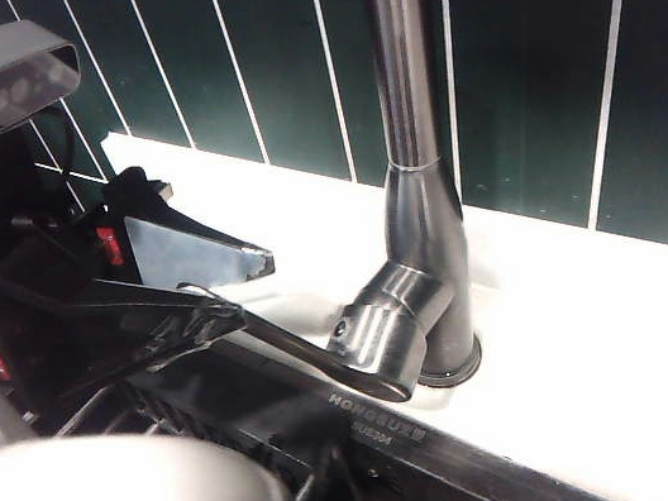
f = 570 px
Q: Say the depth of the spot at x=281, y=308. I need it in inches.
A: approx. 15.9 inches
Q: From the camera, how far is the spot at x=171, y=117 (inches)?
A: approx. 17.9 inches
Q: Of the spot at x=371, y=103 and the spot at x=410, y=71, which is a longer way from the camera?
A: the spot at x=371, y=103
